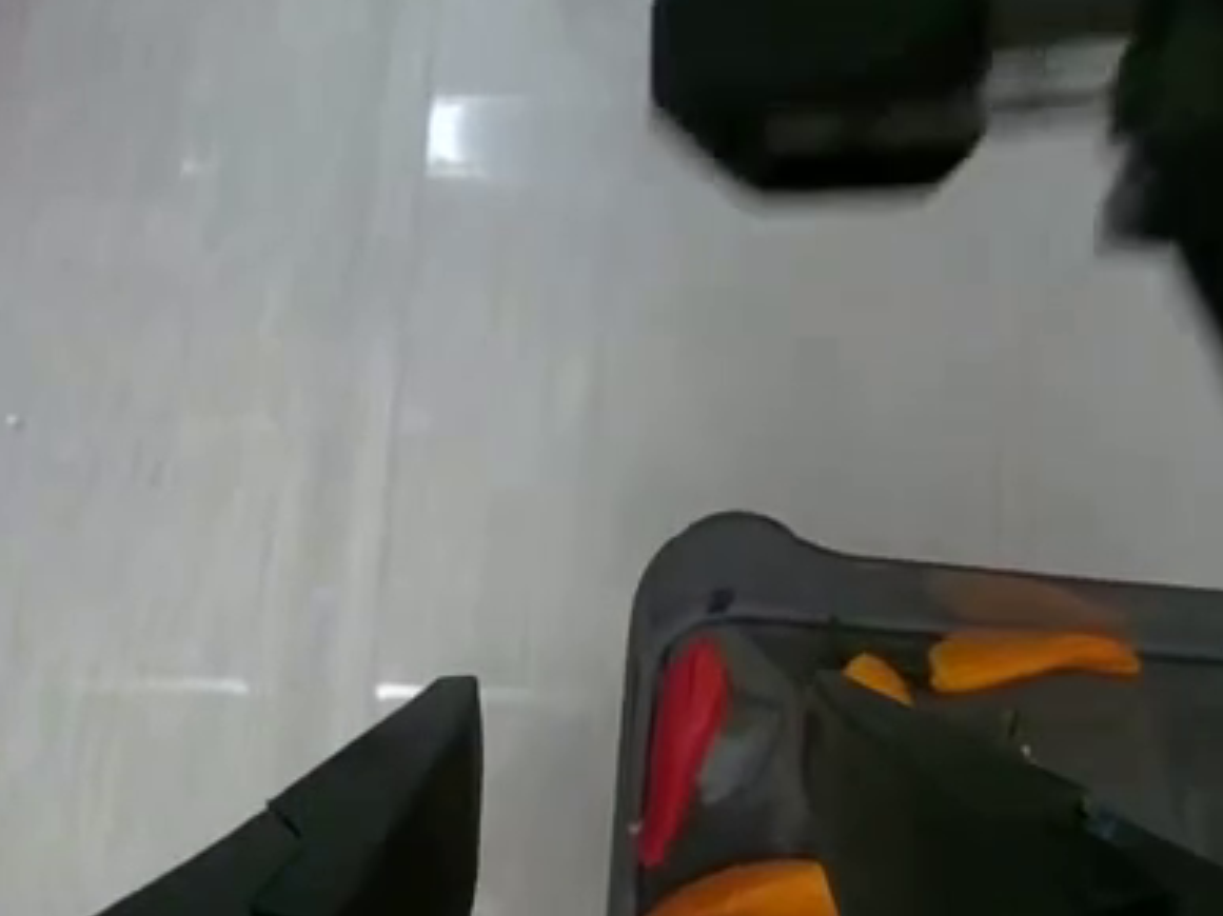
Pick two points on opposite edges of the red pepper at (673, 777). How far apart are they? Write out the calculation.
Physical size ≈ 6.1 cm
Edges: (652, 862), (708, 636)
Apparent size = √((708 - 652)² + (862 - 636)²) = 233 px
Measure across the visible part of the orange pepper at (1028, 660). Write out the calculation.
Physical size ≈ 5.6 cm
Edges: (930, 660), (1136, 660)
Apparent size = 1136 - 930 = 206 px
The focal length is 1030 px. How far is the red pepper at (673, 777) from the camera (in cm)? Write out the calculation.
Distance from the camera = focal length × physical size / apparent size = 1030 × 6.1 / 233 = 27.0 cm
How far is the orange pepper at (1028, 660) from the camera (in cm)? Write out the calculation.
Distance from the camera = focal length × physical size / apparent size = 1030 × 5.6 / 206 = 28.0 cm
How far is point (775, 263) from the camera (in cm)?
30.2
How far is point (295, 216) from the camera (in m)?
0.307
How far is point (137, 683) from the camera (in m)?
0.280
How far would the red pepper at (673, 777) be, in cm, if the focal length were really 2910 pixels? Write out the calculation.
Distance from the camera = focal length × physical size / apparent size = 2910 × 6.1 / 233 = 76.2 cm
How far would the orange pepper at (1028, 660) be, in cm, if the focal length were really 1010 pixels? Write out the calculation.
Distance from the camera = focal length × physical size / apparent size = 1010 × 5.6 / 206 = 27.5 cm
